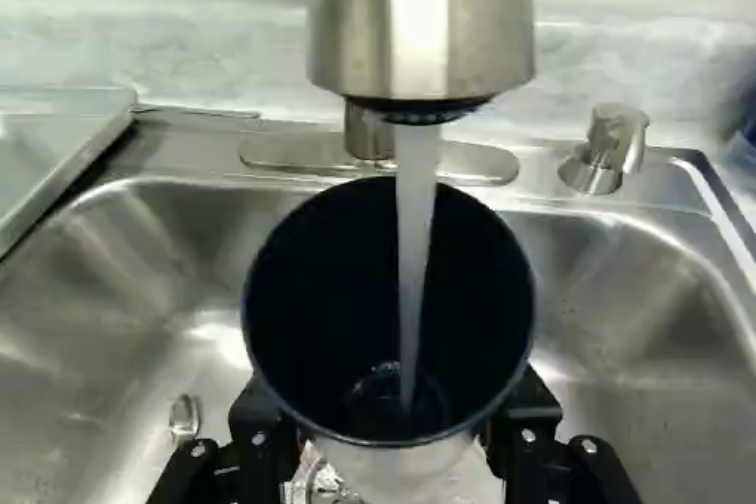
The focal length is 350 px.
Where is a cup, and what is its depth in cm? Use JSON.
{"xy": [322, 294], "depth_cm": 13.8}
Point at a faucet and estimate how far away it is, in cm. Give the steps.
Position in the image: (615, 146)
Endpoints: (587, 138), (639, 168)
Apparent span = √((639 − 587)² + (168 − 138)²) = 60 px
Physical span ≈ 4.8 cm
Distance from the camera = focal length × physical span / apparent span = 350 × 4.8 / 60 = 28.0 cm
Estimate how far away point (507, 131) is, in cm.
36.5
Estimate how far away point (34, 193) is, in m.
0.271
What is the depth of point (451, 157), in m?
0.326
